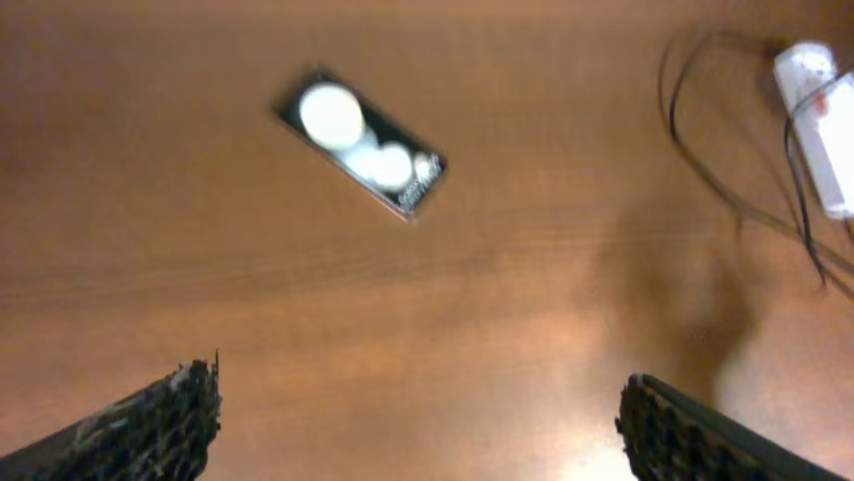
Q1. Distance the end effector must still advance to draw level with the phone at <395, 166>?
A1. 339 millimeters

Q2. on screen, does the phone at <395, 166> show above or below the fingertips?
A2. above

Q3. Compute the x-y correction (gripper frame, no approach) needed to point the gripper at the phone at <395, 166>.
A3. 31 millimeters left, 48 millimeters down

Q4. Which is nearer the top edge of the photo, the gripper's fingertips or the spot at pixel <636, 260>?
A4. the spot at pixel <636, 260>

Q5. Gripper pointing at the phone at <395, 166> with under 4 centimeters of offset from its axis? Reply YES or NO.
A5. NO

